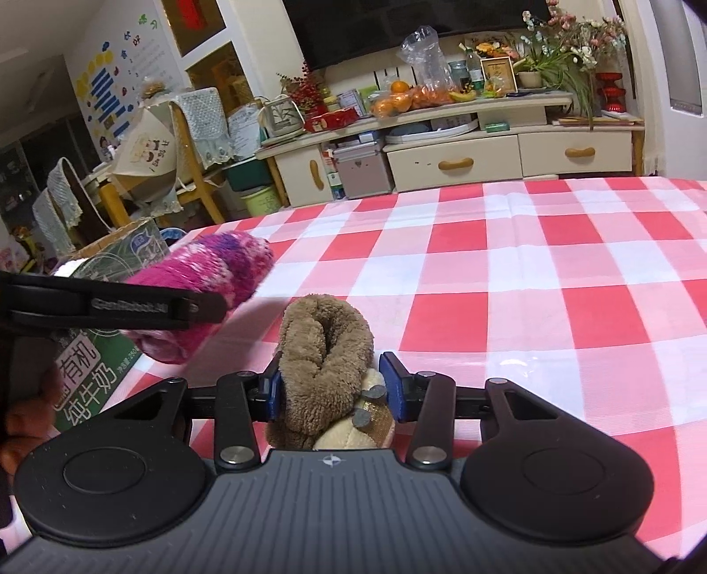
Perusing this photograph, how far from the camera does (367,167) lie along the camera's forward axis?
1298 mm

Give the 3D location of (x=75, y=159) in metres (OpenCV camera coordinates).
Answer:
(-2.596, -1.233, 2.318)

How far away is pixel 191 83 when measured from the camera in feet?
5.20

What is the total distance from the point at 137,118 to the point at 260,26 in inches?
30.42

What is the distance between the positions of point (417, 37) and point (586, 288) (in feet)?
4.18

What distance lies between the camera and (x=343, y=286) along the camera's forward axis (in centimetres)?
30.2

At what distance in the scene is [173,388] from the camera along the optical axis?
0.08 m

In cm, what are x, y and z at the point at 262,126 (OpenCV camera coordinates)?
(-39.5, -82.5, 156.2)

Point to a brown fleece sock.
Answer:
(327, 345)

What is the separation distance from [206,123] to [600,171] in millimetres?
1824

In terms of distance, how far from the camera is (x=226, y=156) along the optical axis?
61.03 inches

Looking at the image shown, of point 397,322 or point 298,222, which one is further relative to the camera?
point 298,222

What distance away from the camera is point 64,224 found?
54.33 inches

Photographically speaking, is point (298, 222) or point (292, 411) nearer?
point (292, 411)

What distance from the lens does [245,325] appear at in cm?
29.8

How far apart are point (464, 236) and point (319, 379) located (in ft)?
0.82

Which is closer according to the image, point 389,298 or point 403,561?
point 403,561

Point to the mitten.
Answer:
(212, 270)

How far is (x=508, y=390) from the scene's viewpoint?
0.269 feet
